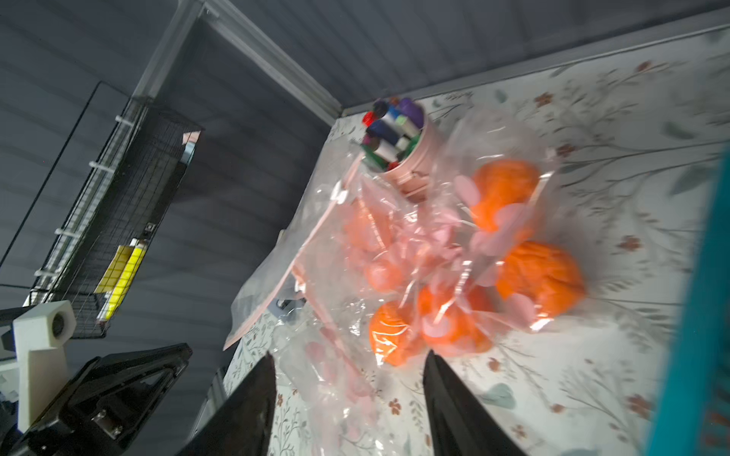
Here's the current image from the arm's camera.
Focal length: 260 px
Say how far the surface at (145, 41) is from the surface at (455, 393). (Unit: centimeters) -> 71
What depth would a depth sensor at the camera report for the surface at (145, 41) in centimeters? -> 49
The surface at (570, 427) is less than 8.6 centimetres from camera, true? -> nope
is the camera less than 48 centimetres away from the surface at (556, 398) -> yep
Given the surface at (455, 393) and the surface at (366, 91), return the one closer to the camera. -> surface at (455, 393)
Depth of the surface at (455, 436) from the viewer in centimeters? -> 7
